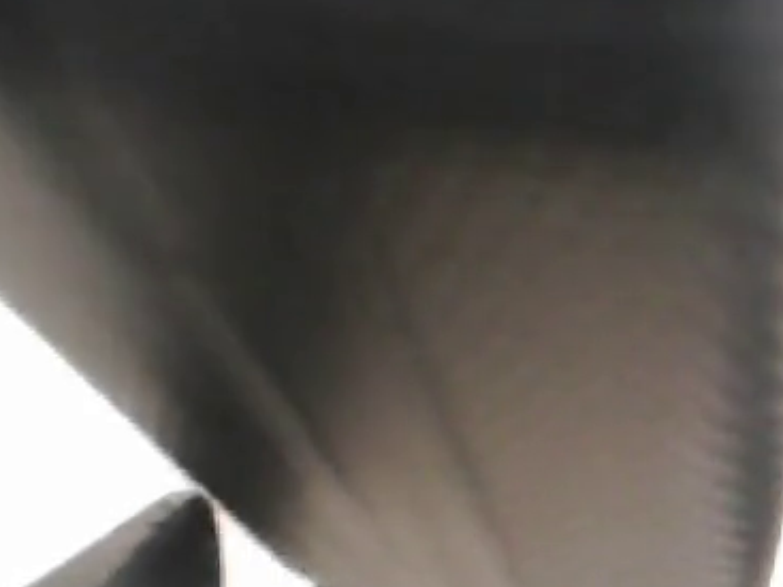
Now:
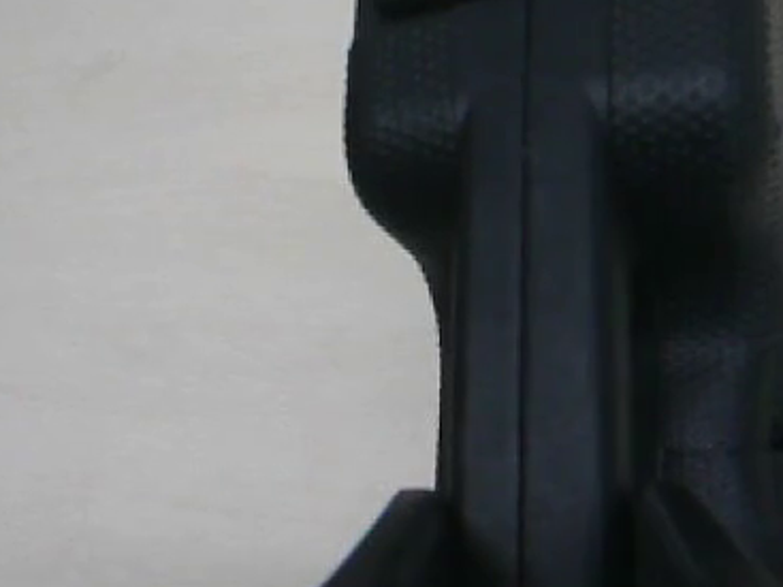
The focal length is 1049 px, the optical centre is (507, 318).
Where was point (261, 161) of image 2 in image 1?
out of view
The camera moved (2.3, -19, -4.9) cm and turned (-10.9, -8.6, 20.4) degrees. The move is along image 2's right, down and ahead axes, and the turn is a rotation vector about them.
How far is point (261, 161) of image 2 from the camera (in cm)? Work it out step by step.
Match in image 1: out of view, so can't triangulate
Depth by eye ≈ 40.1 cm
